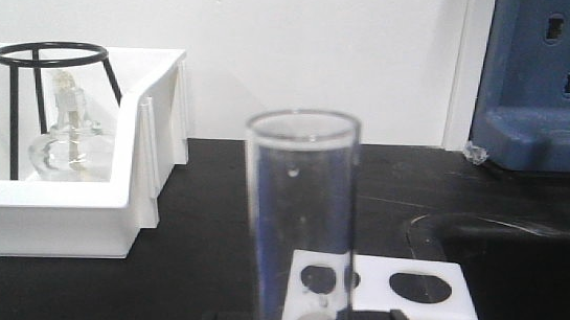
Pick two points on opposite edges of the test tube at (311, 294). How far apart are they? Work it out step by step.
Real size ≈ 1.8 cm
Edges: (256, 294), (350, 294)
Apparent size = 350 - 256 = 94 px
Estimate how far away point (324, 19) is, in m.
0.56
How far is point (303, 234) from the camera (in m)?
0.09
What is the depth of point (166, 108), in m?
0.47
